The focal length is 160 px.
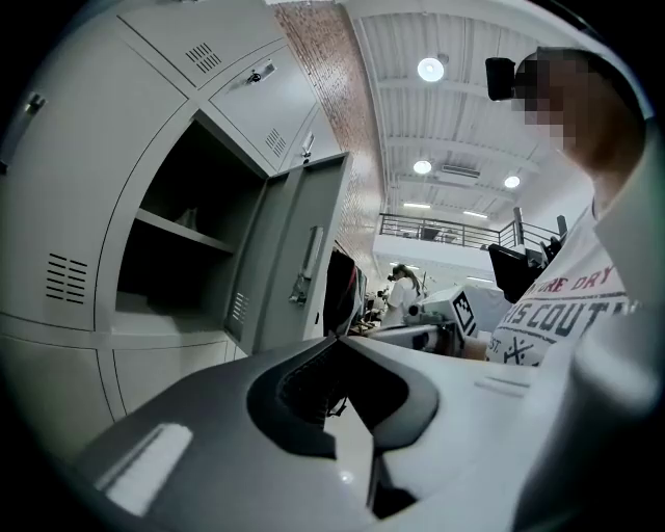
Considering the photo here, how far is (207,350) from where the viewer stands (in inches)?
11.05

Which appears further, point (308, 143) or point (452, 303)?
point (308, 143)

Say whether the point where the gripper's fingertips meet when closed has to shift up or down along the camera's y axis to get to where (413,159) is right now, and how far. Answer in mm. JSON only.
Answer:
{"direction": "up", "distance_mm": 3565}

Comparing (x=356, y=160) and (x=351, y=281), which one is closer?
(x=351, y=281)

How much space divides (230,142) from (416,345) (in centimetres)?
50.6

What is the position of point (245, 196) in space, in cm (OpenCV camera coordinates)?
(-25.6, -20.2, 40.4)

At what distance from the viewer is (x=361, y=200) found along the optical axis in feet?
9.490

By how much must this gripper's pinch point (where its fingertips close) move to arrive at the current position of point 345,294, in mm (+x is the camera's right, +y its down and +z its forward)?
(91, 177, 1114)

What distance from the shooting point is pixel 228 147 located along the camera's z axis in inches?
10.38

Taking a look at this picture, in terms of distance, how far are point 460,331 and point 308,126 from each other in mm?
734

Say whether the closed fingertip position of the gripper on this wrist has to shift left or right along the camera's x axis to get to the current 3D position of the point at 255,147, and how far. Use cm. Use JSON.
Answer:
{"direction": "left", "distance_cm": 20.2}

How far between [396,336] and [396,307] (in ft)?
4.844

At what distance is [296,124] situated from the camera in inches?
16.32

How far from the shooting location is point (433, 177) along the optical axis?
452.0 centimetres

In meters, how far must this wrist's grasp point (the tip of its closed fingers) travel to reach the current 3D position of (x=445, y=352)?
0.170

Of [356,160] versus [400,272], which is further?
[356,160]

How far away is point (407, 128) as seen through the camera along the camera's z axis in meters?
3.296

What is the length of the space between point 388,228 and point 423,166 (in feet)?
7.686

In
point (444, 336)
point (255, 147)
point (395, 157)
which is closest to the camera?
point (444, 336)

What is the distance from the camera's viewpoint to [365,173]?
287.5cm

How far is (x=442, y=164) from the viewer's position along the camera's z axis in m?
3.997

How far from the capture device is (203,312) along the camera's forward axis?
36.2 centimetres

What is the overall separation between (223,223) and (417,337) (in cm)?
54.3

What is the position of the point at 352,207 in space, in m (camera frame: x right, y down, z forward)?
(0.324, -0.959, 2.471)

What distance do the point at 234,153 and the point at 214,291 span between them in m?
0.360

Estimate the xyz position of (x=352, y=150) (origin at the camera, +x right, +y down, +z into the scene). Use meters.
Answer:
(0.300, -1.755, 2.056)

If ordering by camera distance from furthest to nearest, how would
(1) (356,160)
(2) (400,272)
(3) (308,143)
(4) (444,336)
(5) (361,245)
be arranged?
(5) (361,245) > (1) (356,160) > (2) (400,272) > (3) (308,143) > (4) (444,336)
